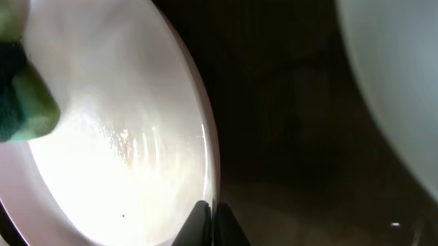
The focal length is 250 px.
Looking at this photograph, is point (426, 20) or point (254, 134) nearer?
point (426, 20)

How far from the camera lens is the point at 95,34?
0.395 feet

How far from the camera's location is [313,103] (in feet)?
0.284

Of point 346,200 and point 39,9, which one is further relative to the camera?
point 39,9

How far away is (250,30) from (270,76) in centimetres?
1.9

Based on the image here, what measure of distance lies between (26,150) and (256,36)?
0.575 feet

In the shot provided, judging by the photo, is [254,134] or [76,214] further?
[76,214]

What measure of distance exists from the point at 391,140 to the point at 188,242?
6.8 centimetres

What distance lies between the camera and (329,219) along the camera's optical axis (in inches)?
3.67

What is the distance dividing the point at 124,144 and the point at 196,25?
0.227ft

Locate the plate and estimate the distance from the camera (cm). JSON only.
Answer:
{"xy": [121, 139], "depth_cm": 12.7}

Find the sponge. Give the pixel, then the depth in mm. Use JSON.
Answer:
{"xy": [5, 100], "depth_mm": 142}

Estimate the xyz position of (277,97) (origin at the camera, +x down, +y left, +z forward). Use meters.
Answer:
(-0.010, -0.021, 0.092)

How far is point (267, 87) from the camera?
9.3 centimetres

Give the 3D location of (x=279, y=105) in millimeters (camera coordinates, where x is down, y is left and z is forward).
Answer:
(-6, -22, 92)

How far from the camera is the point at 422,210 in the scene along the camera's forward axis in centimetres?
8.0

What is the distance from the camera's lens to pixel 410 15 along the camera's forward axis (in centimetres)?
7.0

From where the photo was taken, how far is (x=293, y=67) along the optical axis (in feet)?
0.286

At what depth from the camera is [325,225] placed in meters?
0.095
